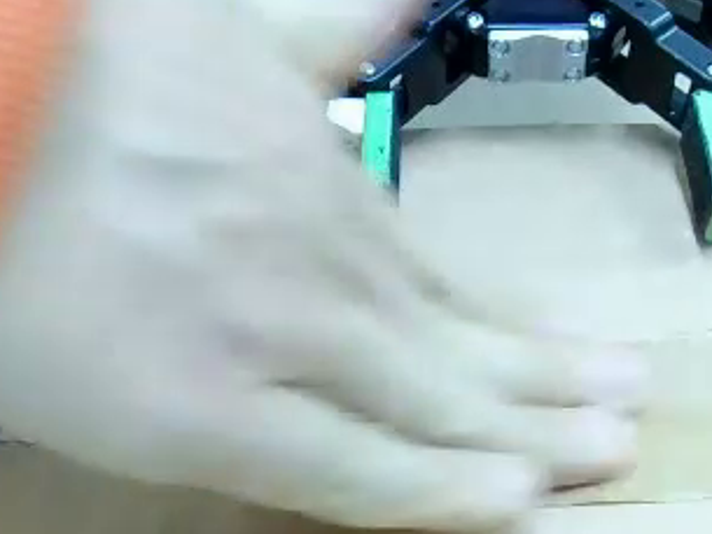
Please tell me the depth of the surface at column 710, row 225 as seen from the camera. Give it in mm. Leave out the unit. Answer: 214
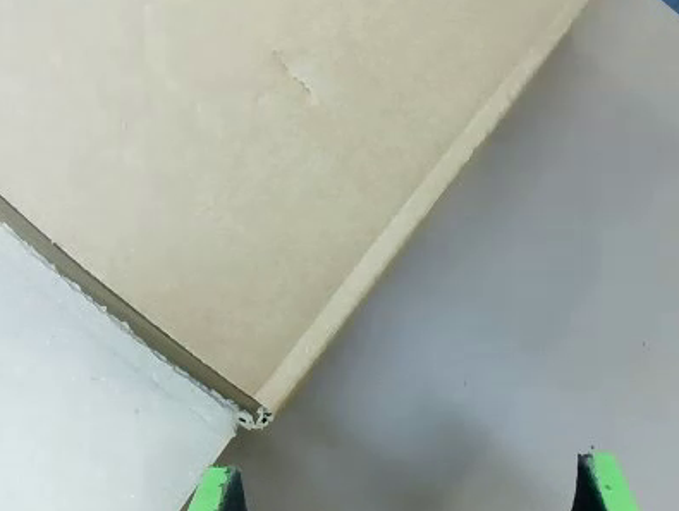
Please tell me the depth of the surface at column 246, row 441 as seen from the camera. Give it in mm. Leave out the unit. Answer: 242
